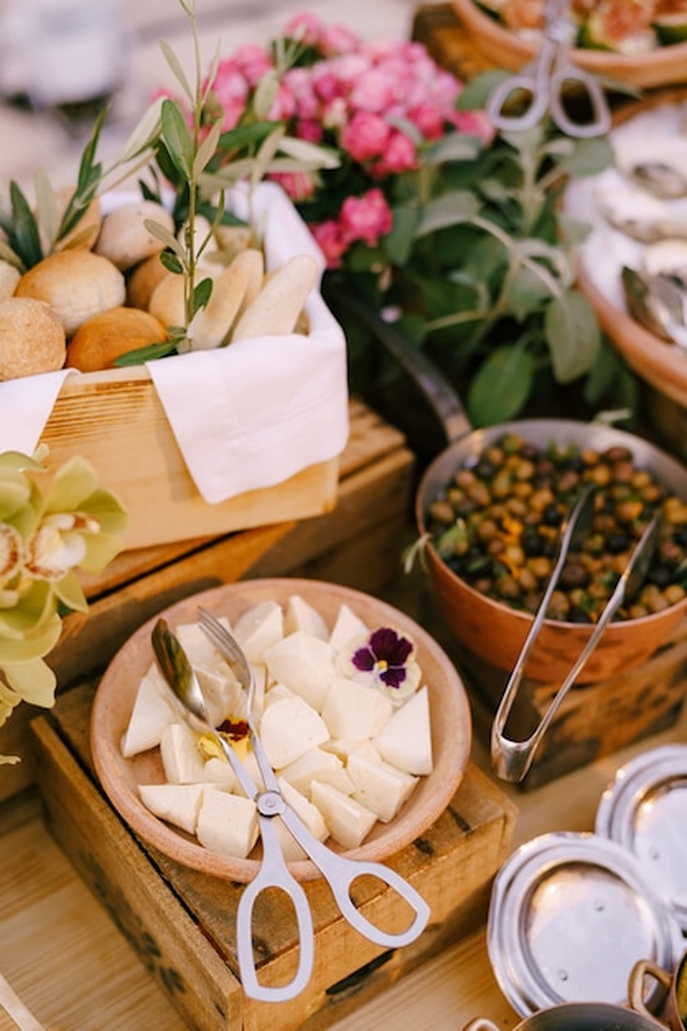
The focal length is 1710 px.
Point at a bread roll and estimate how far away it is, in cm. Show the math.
Pixel: (74, 285)
Edges: (18, 282), (126, 289)
Size in the image = √((126 - 18)² + (289 - 282)²) = 108 px
True size ≈ 6.2 cm
Distance from the camera = focal length · true size / size in the image = 1710 · 6.2 / 108 = 98.2 cm
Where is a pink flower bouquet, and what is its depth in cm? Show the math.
Pixel: (350, 122)
Edges: (287, 27), (392, 224)
Size in the image = √((392 - 287)² + (224 - 27)²) = 223 px
True size ≈ 16.1 cm
Distance from the camera = focal length · true size / size in the image = 1710 · 16.1 / 223 = 123.5 cm
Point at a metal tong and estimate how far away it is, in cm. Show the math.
Pixel: (272, 845)
Edges: (200, 611), (308, 977)
Size in the image = √((308 - 200)² + (977 - 611)²) = 382 px
True size ≈ 19.2 cm
Distance from the camera = focal length · true size / size in the image = 1710 · 19.2 / 382 = 85.9 cm
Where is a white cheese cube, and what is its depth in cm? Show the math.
Pixel: (149, 715)
Edges: (135, 755), (157, 667)
Size in the image = √((157 - 135)² + (755 - 667)²) = 91 px
True size ≈ 5.0 cm
Distance from the camera = focal length · true size / size in the image = 1710 · 5.0 / 91 = 94.0 cm
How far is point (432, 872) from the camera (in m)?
0.915
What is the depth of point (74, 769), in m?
0.952
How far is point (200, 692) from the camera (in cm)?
92.7
